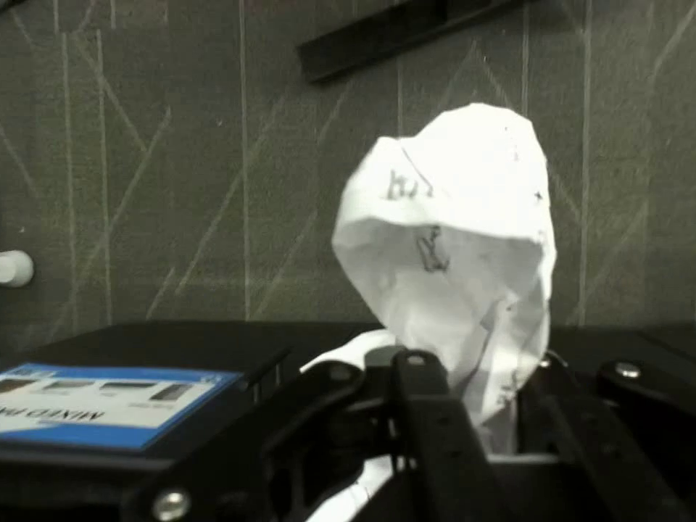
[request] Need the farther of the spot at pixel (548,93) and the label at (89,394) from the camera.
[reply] The spot at pixel (548,93)
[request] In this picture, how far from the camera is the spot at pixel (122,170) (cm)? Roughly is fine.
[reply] 112 centimetres
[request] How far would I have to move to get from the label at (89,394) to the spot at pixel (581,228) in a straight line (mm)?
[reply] 851 millimetres
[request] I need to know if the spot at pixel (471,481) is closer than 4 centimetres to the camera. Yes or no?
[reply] No
